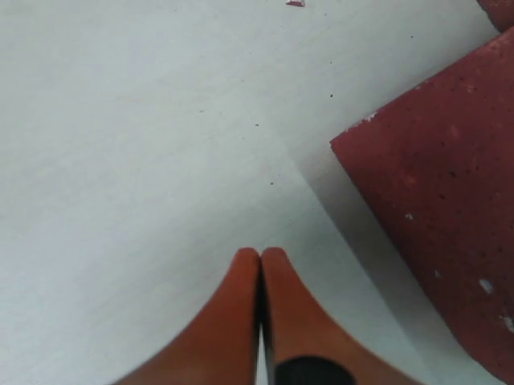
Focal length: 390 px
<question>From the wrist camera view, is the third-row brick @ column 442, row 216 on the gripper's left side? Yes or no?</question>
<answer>No.</answer>
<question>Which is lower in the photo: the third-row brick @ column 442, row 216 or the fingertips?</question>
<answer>In the photo, the fingertips appear lower than the third-row brick @ column 442, row 216.</answer>
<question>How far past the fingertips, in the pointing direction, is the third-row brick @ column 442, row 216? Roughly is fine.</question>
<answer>Something like 1 in.</answer>
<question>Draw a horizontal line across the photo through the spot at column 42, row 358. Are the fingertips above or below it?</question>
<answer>In the photo, the fingertips are above the spot at column 42, row 358.</answer>
